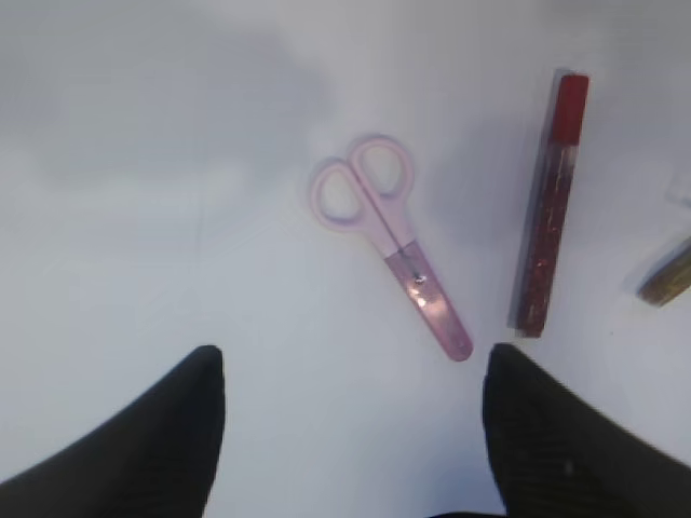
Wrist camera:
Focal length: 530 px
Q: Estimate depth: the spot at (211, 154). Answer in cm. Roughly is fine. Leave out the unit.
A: 25
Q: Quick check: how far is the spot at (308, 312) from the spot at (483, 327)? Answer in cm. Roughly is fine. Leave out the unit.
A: 9
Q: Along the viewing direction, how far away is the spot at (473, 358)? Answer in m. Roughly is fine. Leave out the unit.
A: 0.28
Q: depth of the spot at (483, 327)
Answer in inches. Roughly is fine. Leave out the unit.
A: 11
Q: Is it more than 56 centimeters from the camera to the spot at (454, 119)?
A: nope
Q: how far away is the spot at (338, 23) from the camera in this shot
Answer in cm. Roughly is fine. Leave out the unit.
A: 25
